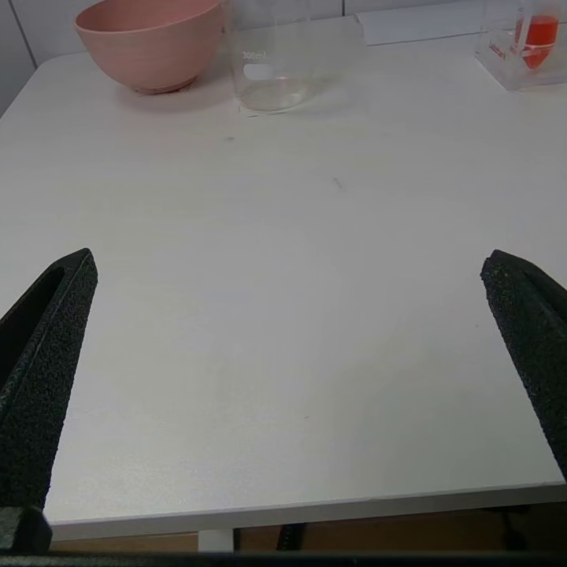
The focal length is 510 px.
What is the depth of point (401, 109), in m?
0.42
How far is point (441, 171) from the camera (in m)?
0.36
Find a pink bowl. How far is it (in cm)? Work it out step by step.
Pixel: (150, 38)
Edges: (86, 46), (217, 46)
Size in pixels = 217 − 86 = 131 px
Actual size ≈ 12.4 cm
Distance = focal length × actual size ÷ size in pixels = 510 × 12.4 ÷ 131 = 48.3 cm
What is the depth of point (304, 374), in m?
0.26
